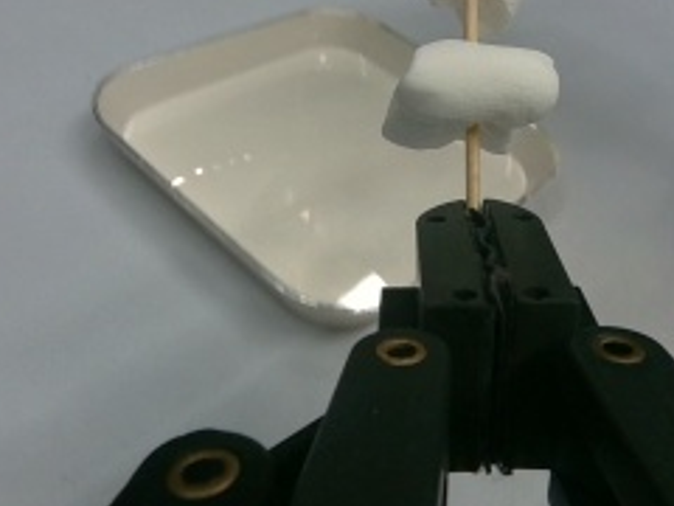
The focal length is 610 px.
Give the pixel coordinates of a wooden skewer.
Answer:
[473, 164]

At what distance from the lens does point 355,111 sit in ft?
0.942

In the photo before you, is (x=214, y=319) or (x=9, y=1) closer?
(x=214, y=319)

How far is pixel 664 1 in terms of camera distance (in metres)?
0.439

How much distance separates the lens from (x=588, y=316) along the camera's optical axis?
0.081 meters

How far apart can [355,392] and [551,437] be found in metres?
0.030

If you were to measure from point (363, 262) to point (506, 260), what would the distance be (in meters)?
0.141

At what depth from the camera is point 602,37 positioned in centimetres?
38.2

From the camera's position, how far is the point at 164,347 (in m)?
0.197

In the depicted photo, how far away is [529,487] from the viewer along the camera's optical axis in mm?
179

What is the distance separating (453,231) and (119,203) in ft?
0.543

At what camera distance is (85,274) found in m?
0.211

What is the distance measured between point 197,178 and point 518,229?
0.561 feet

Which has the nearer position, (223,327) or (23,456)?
(23,456)

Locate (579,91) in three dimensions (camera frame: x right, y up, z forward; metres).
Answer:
(0.139, 0.093, 0.332)

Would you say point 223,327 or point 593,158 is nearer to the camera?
point 223,327

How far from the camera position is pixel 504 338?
0.078m

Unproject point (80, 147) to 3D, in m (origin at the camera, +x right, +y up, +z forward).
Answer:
(-0.098, 0.041, 0.249)
